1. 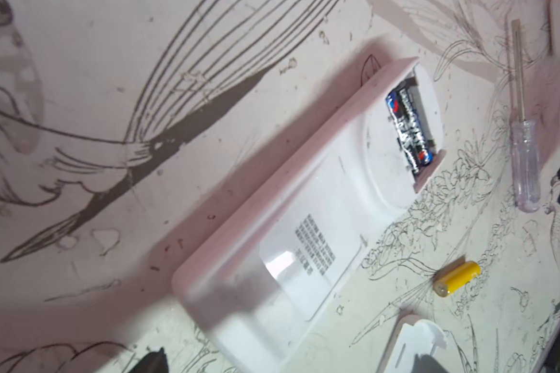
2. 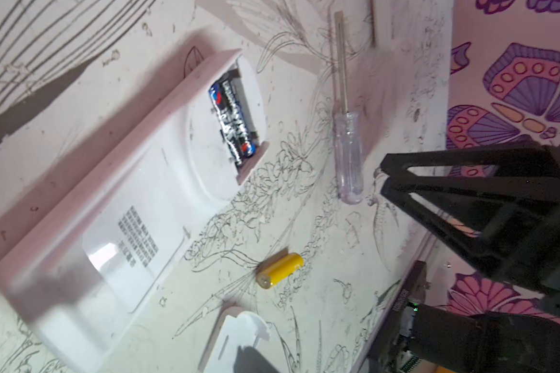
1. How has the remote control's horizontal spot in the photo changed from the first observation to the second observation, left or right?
Left
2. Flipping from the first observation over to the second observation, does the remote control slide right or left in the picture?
Left
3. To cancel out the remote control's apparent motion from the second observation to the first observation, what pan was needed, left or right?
Right
